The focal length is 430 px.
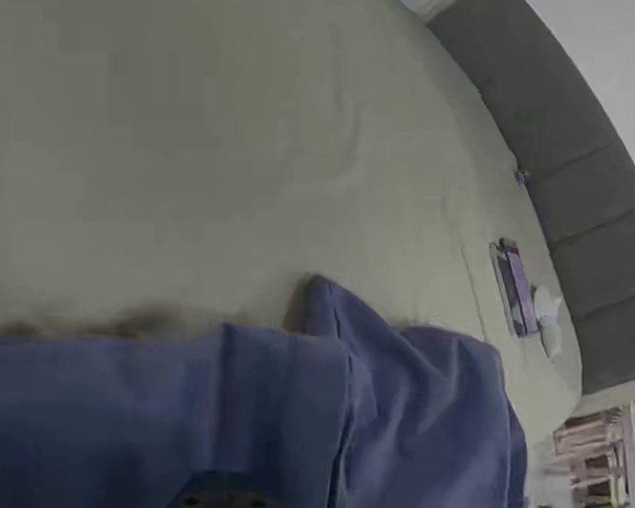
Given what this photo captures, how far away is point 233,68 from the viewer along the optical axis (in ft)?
0.904

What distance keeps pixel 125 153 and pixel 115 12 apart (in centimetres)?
10.8

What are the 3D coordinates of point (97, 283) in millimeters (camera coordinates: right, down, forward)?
(-80, 10, 144)

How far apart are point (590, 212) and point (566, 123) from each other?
21.9cm

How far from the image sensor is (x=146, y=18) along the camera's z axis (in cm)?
23.0

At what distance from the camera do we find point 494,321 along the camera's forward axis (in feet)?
1.694

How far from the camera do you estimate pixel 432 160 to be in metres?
0.538

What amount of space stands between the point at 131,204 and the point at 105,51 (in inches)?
3.74

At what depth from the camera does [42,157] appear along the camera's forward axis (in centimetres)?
14.4

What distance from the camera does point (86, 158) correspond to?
16.0cm

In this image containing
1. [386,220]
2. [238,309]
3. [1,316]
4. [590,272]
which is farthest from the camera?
[590,272]

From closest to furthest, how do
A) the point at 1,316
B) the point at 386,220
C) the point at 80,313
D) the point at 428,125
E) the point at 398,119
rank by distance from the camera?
the point at 1,316
the point at 80,313
the point at 386,220
the point at 398,119
the point at 428,125

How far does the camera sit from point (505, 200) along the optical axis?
2.604ft

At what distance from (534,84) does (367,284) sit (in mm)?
960

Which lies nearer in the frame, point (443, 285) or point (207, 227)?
point (207, 227)

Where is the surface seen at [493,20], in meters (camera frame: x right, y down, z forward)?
(0.517, -0.653, 1.067)

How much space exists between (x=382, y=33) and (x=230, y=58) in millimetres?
489

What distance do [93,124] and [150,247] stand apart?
6.4 centimetres

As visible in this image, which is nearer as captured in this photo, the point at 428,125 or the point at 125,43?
the point at 125,43

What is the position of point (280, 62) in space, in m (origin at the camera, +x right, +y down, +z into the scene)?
(-0.025, -0.157, 0.333)

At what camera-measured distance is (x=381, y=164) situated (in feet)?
1.301

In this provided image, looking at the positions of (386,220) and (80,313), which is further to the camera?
(386,220)

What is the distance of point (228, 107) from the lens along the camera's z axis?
252 mm
